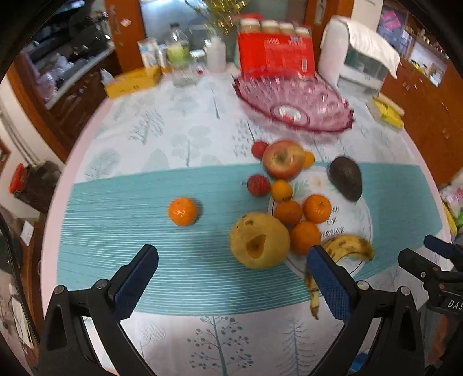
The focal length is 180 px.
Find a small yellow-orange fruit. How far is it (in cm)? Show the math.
Position in the image: (281, 190)
Endpoints: (270, 191), (292, 191)
Apparent size = 292 - 270 = 22 px
Actual size: about 3.2 cm
Distance from the camera = focal length * actual size / apparent size = 180 * 3.2 / 22 = 26.2 cm
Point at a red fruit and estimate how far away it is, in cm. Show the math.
Position in the image: (258, 185)
Endpoints: (255, 173), (261, 196)
Apparent size = sqrt((261 - 255)^2 + (196 - 173)^2) = 24 px
Actual size: about 3.4 cm
Distance from the camera = focal length * actual size / apparent size = 180 * 3.4 / 24 = 25.5 cm
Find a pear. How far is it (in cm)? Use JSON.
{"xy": [259, 241], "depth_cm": 18.6}
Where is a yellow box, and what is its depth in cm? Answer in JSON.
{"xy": [133, 82], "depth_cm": 41.9}
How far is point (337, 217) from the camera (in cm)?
25.5
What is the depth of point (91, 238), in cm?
23.0
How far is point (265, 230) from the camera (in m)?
0.188
